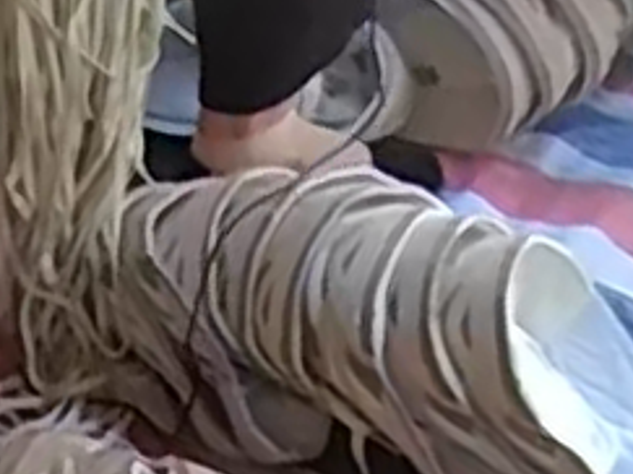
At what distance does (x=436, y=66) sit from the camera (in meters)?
1.441

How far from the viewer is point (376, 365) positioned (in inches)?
38.92

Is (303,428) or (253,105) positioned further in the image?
(253,105)

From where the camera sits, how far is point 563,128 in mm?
1471

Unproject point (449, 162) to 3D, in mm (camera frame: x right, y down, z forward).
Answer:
(125, -71, 1414)

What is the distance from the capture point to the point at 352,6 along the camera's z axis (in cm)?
124.2

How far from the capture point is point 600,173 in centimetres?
143.2

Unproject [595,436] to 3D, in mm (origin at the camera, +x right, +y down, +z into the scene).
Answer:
(194, 140, 1076)

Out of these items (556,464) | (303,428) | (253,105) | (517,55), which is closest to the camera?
(556,464)

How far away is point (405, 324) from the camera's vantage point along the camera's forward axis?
98.1 cm

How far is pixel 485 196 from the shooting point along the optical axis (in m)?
1.366

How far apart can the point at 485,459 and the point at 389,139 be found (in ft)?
1.622

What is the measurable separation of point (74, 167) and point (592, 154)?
0.575 metres

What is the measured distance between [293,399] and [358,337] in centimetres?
11.6

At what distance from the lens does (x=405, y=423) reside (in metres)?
0.988

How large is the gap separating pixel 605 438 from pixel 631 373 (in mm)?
52

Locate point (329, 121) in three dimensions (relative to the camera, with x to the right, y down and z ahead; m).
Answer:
(0.013, -0.115, 1.452)

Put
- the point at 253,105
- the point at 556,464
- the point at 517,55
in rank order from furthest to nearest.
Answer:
the point at 517,55 → the point at 253,105 → the point at 556,464

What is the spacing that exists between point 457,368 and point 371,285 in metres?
0.079

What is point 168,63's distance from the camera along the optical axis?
127.2 cm

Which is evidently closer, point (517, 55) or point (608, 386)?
point (608, 386)

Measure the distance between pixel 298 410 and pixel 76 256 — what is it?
0.204m
